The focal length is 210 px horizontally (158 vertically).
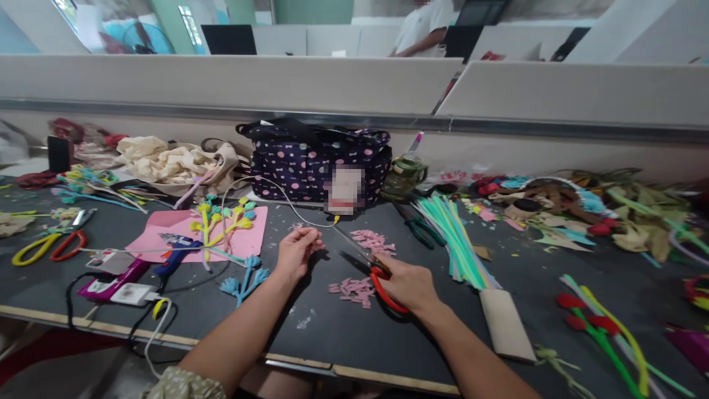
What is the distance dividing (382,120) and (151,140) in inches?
25.33

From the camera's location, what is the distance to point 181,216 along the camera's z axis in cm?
46.9

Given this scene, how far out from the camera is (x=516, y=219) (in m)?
0.660

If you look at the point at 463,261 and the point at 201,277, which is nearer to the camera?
the point at 201,277

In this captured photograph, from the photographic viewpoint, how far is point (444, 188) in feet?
2.175

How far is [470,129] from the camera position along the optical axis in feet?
2.057

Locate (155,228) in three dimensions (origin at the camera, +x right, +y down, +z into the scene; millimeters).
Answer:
(-496, 95, 429)

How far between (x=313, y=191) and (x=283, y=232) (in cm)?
15.8

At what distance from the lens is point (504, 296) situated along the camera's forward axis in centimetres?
41.0

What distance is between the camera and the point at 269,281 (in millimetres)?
314

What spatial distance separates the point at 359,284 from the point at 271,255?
20.2 centimetres

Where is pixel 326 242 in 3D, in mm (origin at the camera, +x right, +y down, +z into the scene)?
(-69, 137, 481)

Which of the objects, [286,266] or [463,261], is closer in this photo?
[286,266]

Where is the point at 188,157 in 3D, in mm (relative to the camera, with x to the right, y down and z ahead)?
(-473, -163, 521)

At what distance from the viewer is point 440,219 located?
567 millimetres

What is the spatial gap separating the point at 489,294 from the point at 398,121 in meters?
0.514

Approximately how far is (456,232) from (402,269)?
0.244m

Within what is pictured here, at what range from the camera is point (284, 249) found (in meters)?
0.367

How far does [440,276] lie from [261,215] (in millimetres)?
455

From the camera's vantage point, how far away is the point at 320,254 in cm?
44.5
